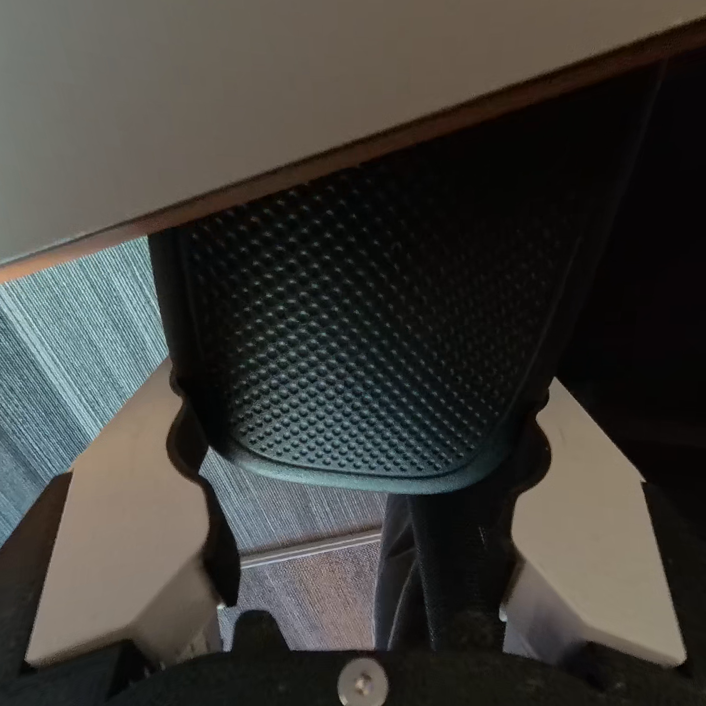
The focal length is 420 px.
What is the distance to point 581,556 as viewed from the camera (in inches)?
2.55

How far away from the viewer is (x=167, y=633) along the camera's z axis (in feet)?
0.191

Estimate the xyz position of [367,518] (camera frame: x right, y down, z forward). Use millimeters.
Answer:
(36, 418, 993)

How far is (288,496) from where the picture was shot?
98.7cm

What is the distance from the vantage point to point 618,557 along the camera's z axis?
0.064 metres

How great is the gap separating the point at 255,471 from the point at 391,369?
5.4 cm

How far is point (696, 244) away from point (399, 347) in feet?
0.981

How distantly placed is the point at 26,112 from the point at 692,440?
434 mm

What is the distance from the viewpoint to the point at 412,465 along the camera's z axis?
0.117 meters

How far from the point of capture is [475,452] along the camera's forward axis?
0.369 ft

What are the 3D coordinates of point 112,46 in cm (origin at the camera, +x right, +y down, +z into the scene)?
(-3.0, -3.7, 5.9)

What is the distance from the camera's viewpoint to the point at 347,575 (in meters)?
1.057

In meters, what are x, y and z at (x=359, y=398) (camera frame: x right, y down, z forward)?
(0.002, 0.013, 0.109)

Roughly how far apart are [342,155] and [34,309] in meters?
1.028

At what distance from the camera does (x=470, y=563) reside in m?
0.174

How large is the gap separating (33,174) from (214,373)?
0.185 feet

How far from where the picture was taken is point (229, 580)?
6.9cm
